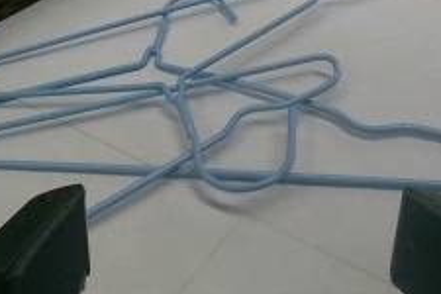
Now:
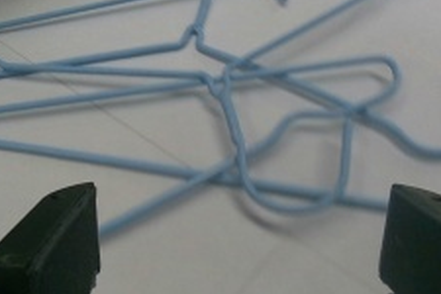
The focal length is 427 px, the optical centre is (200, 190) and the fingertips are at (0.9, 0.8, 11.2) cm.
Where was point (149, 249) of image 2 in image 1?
[113, 239]
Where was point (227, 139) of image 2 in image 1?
[184, 137]
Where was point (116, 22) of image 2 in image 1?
[81, 52]
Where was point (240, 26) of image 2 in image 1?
[194, 44]
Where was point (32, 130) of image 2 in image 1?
[3, 148]
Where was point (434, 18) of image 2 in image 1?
[369, 21]
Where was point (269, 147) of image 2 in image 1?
[222, 140]
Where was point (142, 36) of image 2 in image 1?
[105, 60]
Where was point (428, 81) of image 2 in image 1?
[366, 72]
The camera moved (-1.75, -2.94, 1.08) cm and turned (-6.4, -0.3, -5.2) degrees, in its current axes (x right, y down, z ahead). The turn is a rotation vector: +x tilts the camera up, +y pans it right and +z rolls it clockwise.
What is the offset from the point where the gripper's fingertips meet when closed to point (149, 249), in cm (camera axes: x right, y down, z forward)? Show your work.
Match in image 1: (113, 239)
Lens distortion: small
With the camera's turn undone = (113, 239) rotated by (6.4, 0.3, 5.2) degrees = (114, 183)
Shift in y = 183 - 249 = -66 px
Pixels from centre = 183 - 190 = -7 px
Depth = (focal length * move down - pixels from centre * move ahead) / shift = (427 * (-2.94) - (-7) * 1.08) / (-66) = (-1255.38 - (-7.56)) / (-66) = -1247.82 / (-66) = 18.9 cm
Right of the camera = (x - centre x) * depth / focal length = (149 - 200) * 18.9 / 427 = -2.3 cm
Down from the camera = (y - centre y) * depth / focal length = (249 - 190) * 18.9 / 427 = 2.6 cm
Offset = (right, down, depth) - fingertips = (-2.3, 2.6, 18.9) - (0.9, 0.8, 11.2) = (-3.2, 1.8, 7.7) cm
Is that point where the fingertips would close? no
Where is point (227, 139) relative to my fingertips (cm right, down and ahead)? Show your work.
Match in image 1: (184, 137)
Lens distortion: small
With the camera's turn undone = (184, 137) rotated by (6.4, 0.3, 5.2) degrees = (193, 87)
Shift in y = 87 - 139 = -52 px
Pixels from centre = 87 - 190 = -103 px
Depth = (focal length * move down - pixels from centre * move ahead) / shift = (427 * (-2.94) - (-103) * 1.08) / (-52) = (-1255.38 - (-111.24)) / (-52) = -1144.14 / (-52) = 22.0 cm
Right of the camera = (x - centre x) * depth / focal length = (227 - 200) * 22.0 / 427 = 1.4 cm
Down from the camera = (y - centre y) * depth / focal length = (139 - 190) * 22.0 / 427 = -2.6 cm
Offset = (right, down, depth) - fingertips = (1.4, -2.6, 22.0) - (0.9, 0.8, 11.2) = (0.5, -3.4, 10.8) cm
Is that point where the fingertips would close? no
